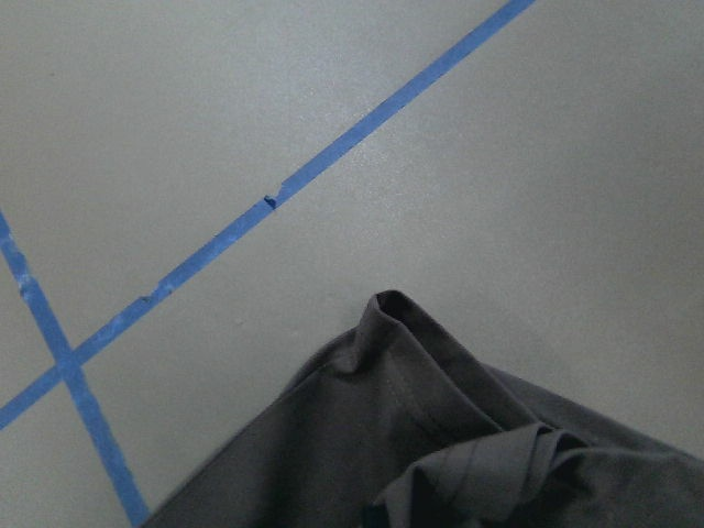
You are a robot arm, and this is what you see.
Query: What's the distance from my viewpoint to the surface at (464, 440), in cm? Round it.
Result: around 19 cm
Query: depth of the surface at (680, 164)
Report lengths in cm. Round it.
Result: around 22 cm
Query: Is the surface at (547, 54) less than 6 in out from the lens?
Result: no
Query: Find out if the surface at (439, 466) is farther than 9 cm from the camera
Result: yes
